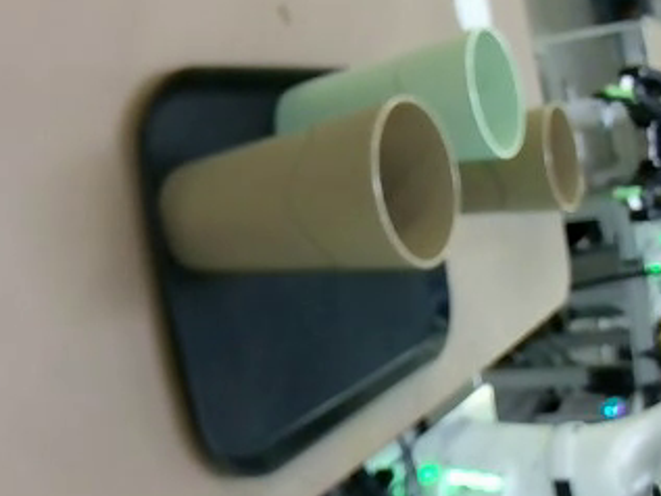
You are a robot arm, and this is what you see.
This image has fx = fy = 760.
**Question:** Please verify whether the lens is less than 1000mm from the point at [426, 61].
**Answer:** yes

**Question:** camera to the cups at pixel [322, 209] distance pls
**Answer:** I'd say 36.4cm.

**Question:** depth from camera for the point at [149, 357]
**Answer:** Close to 42.7cm.

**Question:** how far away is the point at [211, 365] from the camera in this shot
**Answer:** Around 46.3cm.

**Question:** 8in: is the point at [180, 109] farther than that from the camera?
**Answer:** yes

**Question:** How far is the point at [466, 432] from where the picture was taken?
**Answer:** About 99.4cm from the camera.

